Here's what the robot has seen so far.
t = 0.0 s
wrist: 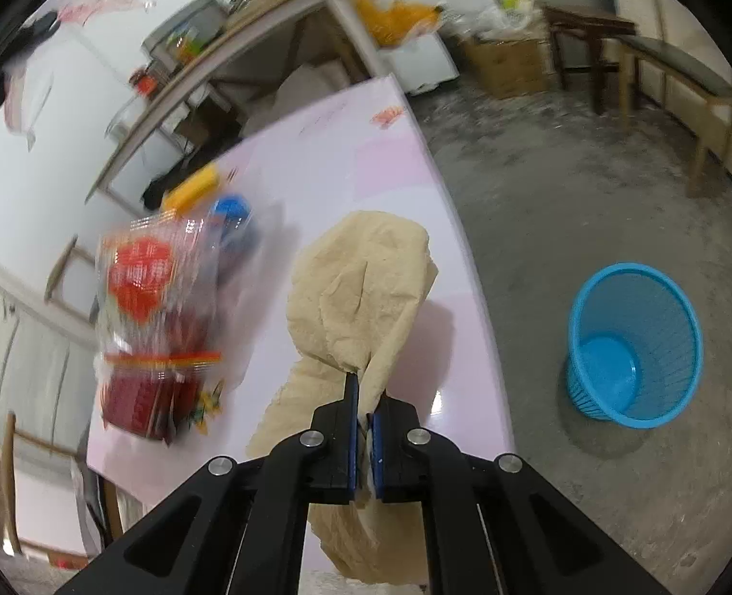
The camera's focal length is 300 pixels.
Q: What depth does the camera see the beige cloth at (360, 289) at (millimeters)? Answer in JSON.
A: {"value_mm": 118}
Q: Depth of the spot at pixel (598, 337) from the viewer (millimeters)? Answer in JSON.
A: {"value_mm": 449}
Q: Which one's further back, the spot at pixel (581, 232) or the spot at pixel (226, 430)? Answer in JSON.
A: {"value": "spot at pixel (581, 232)"}
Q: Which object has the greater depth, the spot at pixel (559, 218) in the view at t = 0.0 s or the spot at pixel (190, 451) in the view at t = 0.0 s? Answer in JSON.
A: {"value": "spot at pixel (559, 218) in the view at t = 0.0 s"}
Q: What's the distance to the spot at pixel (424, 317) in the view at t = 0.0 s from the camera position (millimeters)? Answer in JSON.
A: {"value_mm": 167}
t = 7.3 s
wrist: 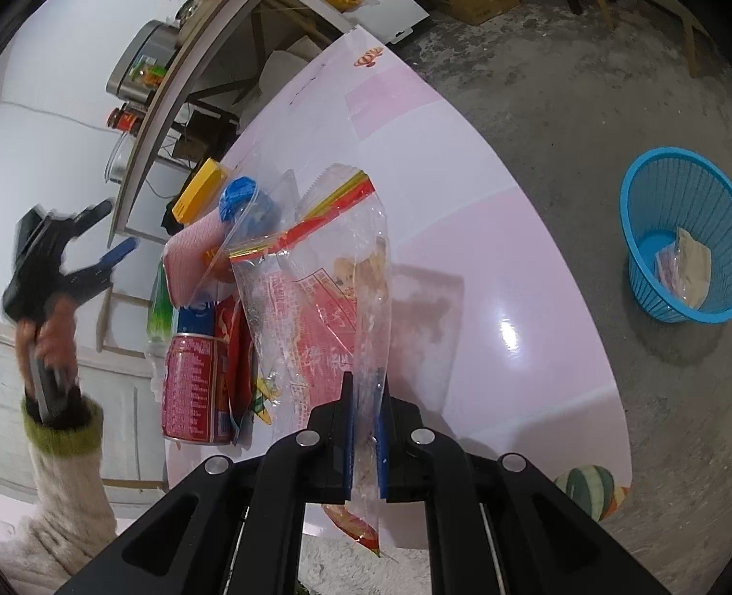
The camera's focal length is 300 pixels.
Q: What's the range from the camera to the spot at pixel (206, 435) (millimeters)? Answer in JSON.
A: {"value_mm": 186}
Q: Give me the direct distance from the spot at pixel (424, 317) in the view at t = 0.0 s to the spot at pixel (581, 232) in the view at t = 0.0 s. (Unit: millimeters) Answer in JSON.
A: {"value_mm": 688}
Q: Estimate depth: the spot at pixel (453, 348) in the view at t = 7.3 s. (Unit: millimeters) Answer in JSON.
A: {"value_mm": 122}
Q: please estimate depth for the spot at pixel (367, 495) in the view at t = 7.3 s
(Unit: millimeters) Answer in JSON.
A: {"value_mm": 96}
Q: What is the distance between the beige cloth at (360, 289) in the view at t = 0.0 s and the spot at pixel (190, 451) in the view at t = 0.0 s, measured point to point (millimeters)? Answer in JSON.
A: {"value_mm": 208}
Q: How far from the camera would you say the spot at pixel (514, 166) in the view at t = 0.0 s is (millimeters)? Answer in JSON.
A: {"value_mm": 786}
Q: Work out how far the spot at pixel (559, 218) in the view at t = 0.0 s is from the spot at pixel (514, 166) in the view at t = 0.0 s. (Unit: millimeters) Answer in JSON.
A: {"value_mm": 255}
